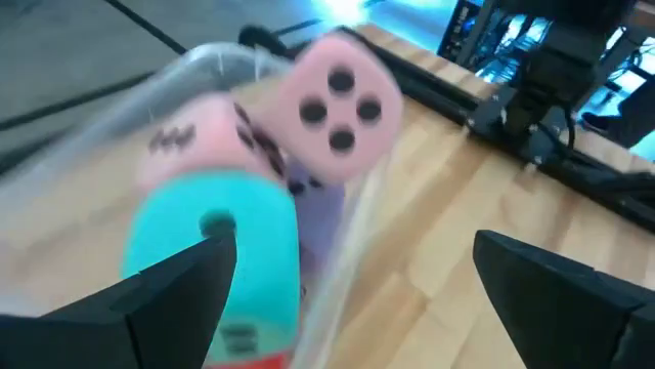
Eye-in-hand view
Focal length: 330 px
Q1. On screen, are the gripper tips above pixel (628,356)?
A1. Yes

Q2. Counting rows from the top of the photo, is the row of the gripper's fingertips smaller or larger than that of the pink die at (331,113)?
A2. Larger

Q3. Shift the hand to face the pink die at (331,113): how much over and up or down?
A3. 10 millimetres left / 28 millimetres up

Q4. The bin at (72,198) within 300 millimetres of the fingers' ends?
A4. No

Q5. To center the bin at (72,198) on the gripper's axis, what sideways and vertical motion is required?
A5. 282 millimetres left / 73 millimetres down

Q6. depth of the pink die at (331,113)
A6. 210 millimetres

